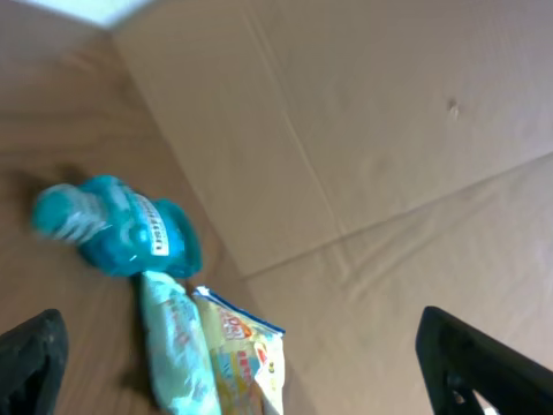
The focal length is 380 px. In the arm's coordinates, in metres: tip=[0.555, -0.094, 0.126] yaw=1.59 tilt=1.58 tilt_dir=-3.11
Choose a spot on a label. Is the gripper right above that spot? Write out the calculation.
Label: pixel (153, 220)
Spot straight below the gripper: below the picture
Offset right in the picture ≈ 0.017 m
Offset up in the picture ≈ 0.193 m
Picture right, in the arm's axes = (cos(yaw), sin(yaw)) = (cos(1.59), sin(1.59)) = (-0.019, 1.000)
Picture up, in the arm's axes = (-sin(yaw), cos(yaw)) = (-1.000, -0.019)
Move = offset right × picture right + offset up × picture up = 0.017 × (-0.019, 1.000) + 0.193 × (-1.000, -0.019) = (-0.193, 0.013) m
New position = tip + move = (0.555, -0.094) + (-0.193, 0.013) = (0.362, -0.081) m
Length of the move = √((-0.193)² + 0.013²) = 0.193 m
Lined up (within 0.02 m)? 0.193 ≥ 0.02, so no
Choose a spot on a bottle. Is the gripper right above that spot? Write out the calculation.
Bottle: pixel (130, 231)
Spot straight below the gripper: below the picture
Offset right in the picture ≈ 0.007 m
Offset up in the picture ≈ 0.169 m
Picture right, in the arm's axes = (cos(yaw), sin(yaw)) = (cos(1.59), sin(1.59)) = (-0.019, 1.000)
Picture up, in the arm's axes = (-sin(yaw), cos(yaw)) = (-1.000, -0.019)
Move = offset right × picture right + offset up × picture up = 0.007 × (-0.019, 1.000) + 0.169 × (-1.000, -0.019) = (-0.169, 0.004) m
New position = tip + move = (0.555, -0.094) + (-0.169, 0.004) = (0.386, -0.090) m
Length of the move = √((-0.169)² + 0.004²) = 0.169 m
Lined up (within 0.02 m)? 0.169 ≥ 0.02, so no
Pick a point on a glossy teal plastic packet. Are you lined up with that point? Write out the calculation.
Glossy teal plastic packet: pixel (182, 374)
Spot straight below the gripper: below the picture
Offset right in the picture ≈ 0.102 m
Offset up in the picture ≈ 0.119 m
Picture right, in the arm's axes = (cos(yaw), sin(yaw)) = (cos(1.59), sin(1.59)) = (-0.019, 1.000)
Picture up, in the arm's axes = (-sin(yaw), cos(yaw)) = (-1.000, -0.019)
Move = offset right × picture right + offset up × picture up = 0.102 × (-0.019, 1.000) + 0.119 × (-1.000, -0.019) = (-0.121, 0.100) m
New position = tip + move = (0.555, -0.094) + (-0.121, 0.100) = (0.434, 0.006) m
Length of the move = √((-0.121)² + 0.100²) = 0.157 m
Lined up (within 0.02 m)? 0.157 ≥ 0.02, so no
